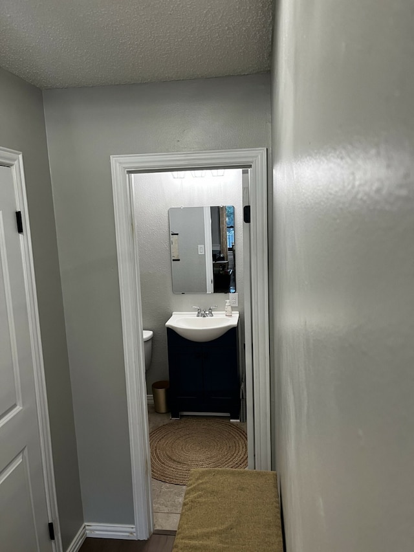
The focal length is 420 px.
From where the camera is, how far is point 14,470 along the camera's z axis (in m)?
1.90

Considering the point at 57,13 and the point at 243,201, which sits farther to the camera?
the point at 243,201

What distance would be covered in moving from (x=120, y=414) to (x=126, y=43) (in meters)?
1.80

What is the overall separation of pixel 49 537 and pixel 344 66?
2.49m

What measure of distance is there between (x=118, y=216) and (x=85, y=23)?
89 cm

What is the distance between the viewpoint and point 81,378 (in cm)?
232

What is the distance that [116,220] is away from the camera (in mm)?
2162

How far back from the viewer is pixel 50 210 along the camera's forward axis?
7.15ft

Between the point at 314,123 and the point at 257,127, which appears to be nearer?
the point at 314,123

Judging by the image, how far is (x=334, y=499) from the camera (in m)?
0.34

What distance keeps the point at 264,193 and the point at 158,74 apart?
29.2 inches

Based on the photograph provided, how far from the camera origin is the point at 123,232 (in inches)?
85.4

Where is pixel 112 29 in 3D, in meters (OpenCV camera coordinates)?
(-0.34, -0.88, 1.52)

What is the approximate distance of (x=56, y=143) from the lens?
2.17 meters

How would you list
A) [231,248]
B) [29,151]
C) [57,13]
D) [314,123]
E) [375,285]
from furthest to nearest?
[231,248], [29,151], [57,13], [314,123], [375,285]

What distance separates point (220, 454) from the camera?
3.24 meters

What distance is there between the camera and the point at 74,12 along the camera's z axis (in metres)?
1.40

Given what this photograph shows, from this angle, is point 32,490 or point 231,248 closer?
point 32,490

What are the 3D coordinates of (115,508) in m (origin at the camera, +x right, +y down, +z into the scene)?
(-0.52, 1.31, 2.39)

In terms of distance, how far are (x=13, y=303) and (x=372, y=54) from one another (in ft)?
6.37

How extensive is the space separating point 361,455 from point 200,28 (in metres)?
1.64

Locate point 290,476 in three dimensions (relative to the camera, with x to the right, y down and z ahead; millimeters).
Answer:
(174, 420, 889)

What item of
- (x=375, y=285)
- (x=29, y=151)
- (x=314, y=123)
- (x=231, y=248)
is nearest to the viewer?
(x=375, y=285)
